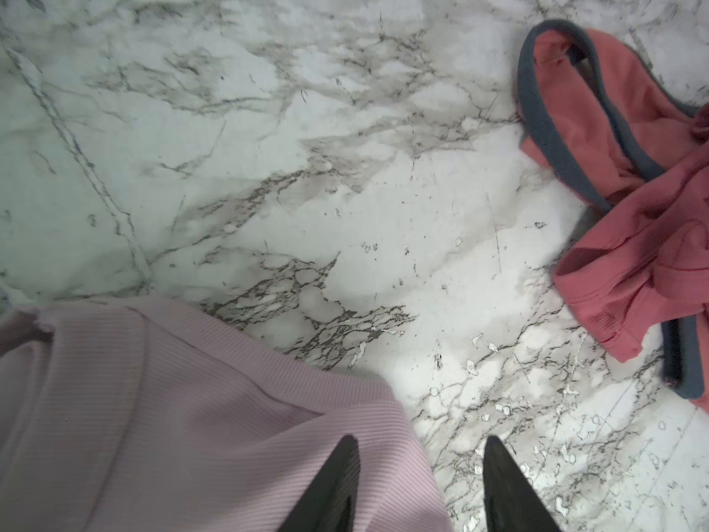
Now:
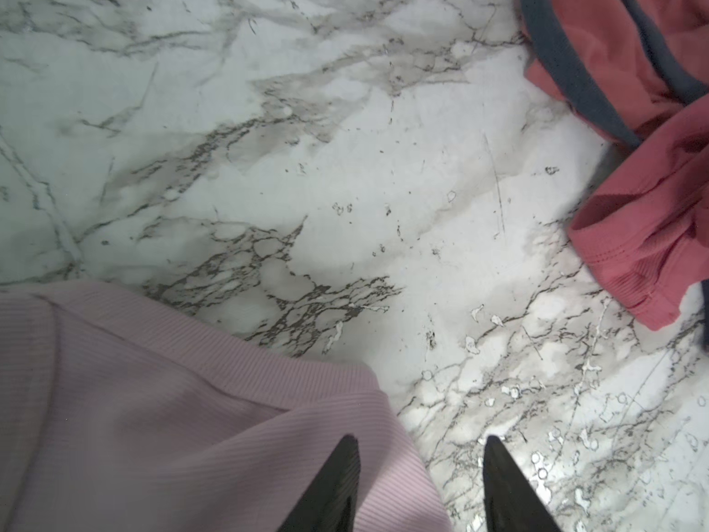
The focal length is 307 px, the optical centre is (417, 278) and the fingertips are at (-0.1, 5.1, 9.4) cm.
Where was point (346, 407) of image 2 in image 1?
[369, 415]
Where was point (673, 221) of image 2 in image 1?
[636, 272]
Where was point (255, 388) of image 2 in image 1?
[296, 394]
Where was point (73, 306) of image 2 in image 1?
[157, 318]
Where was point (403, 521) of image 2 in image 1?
[414, 514]
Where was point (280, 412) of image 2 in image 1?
[316, 415]
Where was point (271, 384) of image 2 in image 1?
[308, 392]
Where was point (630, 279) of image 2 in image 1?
[602, 318]
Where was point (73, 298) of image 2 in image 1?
[156, 312]
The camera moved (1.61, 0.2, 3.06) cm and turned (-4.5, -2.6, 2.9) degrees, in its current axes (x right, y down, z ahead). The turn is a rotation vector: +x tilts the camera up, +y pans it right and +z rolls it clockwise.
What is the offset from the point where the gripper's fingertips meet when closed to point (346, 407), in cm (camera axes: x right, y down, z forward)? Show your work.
In image 1: (369, 415)
Lens distortion: small
Without the rotation = (369, 415) rotated by (4.5, 2.6, -2.9) degrees = (391, 388)
Parallax in x = 391 - 346 = 45 px
Pixels from centre = 391 - 417 = -26 px
Depth = (focal length * move right - pixels from centre * move ahead) / parallax = (307 * 1.61 - (-26) * 3.06) / 45 = (494.27 - (-79.56)) / 45 = 573.83 / 45 = 12.8 cm
Right of the camera ~ -3.0 cm
Down from the camera ~ 5.0 cm
Offset = (right, down, depth) - fingertips = (-3.0, 5.0, 12.8) - (-0.1, 5.1, 9.4) = (-2.9, -0.1, 3.4) cm
Would closing now pinch that exact spot? no
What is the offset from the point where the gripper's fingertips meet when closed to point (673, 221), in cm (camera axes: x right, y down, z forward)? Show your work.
In image 1: (636, 272)
Lens distortion: small
Without the rotation = (636, 272) rotated by (4.5, 2.6, -2.9) degrees = (658, 235)
Parallax in x = 658 - 673 = -15 px
Pixels from centre = 658 - 417 = 241 px
Depth = (focal length * move right - pixels from centre * move ahead) / parallax = (307 * 1.61 - 241 * 3.06) / (-15) = (494.27 - 737.46) / (-15) = -243.19 / (-15) = 16.2 cm
Right of the camera = (x - centre x) * depth / focal length = (673 - 417) * 16.2 / 307 = 13.5 cm
Down from the camera = (y - centre y) * depth / focal length = (221 - 278) * 16.2 / 307 = -3.0 cm
Offset = (right, down, depth) - fingertips = (13.5, -3.0, 16.2) - (-0.1, 5.1, 9.4) = (13.6, -8.1, 6.8) cm
Would closing now pinch that exact spot? no
